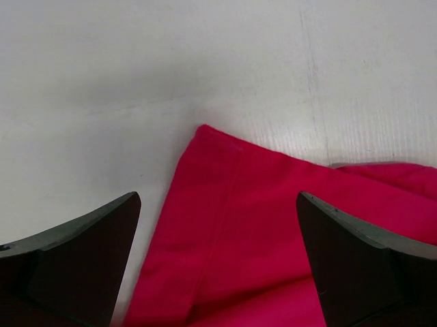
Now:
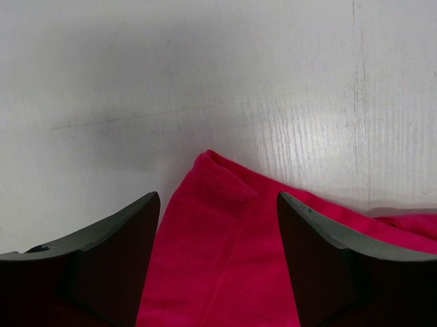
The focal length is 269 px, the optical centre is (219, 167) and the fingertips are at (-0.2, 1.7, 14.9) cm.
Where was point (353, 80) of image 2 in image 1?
[306, 69]
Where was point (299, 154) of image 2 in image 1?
[272, 124]
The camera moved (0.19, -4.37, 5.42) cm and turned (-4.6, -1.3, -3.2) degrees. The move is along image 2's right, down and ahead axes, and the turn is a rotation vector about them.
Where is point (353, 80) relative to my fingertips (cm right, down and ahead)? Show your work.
In image 1: (306, 69)
Lens distortion: small
With the camera's turn undone = (306, 69) rotated by (4.6, 1.3, 3.2) degrees = (322, 48)
Disparity in y = 48 − 80 = -32 px
Pixels from centre = 48 − 167 = -119 px
Depth = (focal length × move down − pixels from centre × move ahead) ÷ disparity = (269 × (-4.37) − (-119) × 5.42) ÷ (-32) = (-1175.53 − (-644.98)) ÷ (-32) = -530.55 ÷ (-32) = 16.6 cm
Right of the camera = (x − centre x) × depth ÷ focal length = (353 − 219) × 16.6 ÷ 269 = 8.3 cm
Down from the camera = (y − centre y) × depth ÷ focal length = (80 − 167) × 16.6 ÷ 269 = -5.4 cm
From the fingertips = (right, down, depth) − fingertips = (8.3, -5.4, 16.6) − (-0.2, 1.7, 14.9) = (8.5, -7.1, 1.7) cm
Would the fingertips close on that exact spot? no
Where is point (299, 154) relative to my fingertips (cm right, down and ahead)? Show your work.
In image 1: (272, 124)
Lens distortion: small
With the camera's turn undone = (272, 124) rotated by (4.6, 1.3, 3.2) degrees = (282, 105)
Disparity in y = 105 − 154 = -49 px
Pixels from centre = 105 − 167 = -62 px
Depth = (focal length × move down − pixels from centre × move ahead) ÷ disparity = (269 × (-4.37) − (-62) × 5.42) ÷ (-49) = (-1175.53 − (-336.04)) ÷ (-49) = -839.49 ÷ (-49) = 17.1 cm
Right of the camera = (x − centre x) × depth ÷ focal length = (299 − 219) × 17.1 ÷ 269 = 5.1 cm
Down from the camera = (y − centre y) × depth ÷ focal length = (154 − 167) × 17.1 ÷ 269 = -0.8 cm
From the fingertips = (right, down, depth) − fingertips = (5.1, -0.8, 17.1) − (-0.2, 1.7, 14.9) = (5.3, -2.5, 2.2) cm
Would the fingertips close on that exact spot? no
